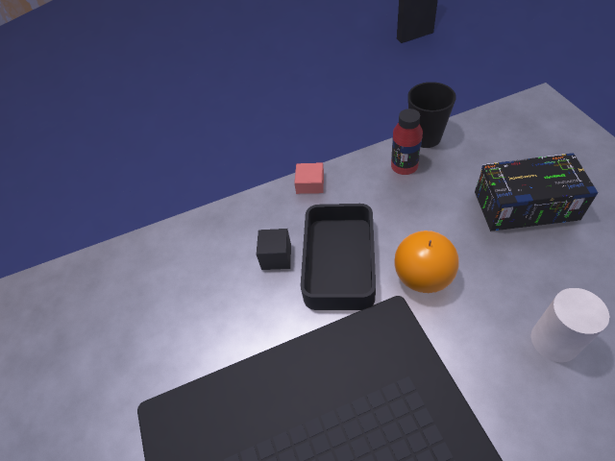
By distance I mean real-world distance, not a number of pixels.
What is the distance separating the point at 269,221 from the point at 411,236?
0.227 m

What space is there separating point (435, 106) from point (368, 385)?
0.466 metres

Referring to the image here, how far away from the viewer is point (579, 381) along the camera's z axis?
0.510 meters

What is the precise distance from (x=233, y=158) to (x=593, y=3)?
5.948ft

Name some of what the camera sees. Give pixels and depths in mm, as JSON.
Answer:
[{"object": "block", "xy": [308, 178], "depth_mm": 702}, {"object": "cylinder", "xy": [569, 325], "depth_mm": 467}, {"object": "bottle", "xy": [406, 142], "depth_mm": 666}, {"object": "cup", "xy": [431, 101], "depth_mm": 740}]

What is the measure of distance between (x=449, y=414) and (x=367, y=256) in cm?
22.7

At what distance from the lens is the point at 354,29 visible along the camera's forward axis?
2146 mm

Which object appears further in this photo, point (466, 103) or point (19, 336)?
point (466, 103)

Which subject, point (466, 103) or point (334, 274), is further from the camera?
point (466, 103)

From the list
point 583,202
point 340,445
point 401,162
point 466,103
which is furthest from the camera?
point 466,103

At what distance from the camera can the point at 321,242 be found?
656 mm

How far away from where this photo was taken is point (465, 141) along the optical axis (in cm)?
75.1

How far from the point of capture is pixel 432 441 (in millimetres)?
477

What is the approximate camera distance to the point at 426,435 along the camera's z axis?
1.579ft

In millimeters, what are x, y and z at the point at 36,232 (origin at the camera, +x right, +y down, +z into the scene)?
(-949, 8, 1580)

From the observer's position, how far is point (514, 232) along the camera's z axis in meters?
0.636

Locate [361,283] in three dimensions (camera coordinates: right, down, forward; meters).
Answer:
(0.073, 0.072, 0.609)

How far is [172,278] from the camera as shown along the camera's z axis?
0.649 meters
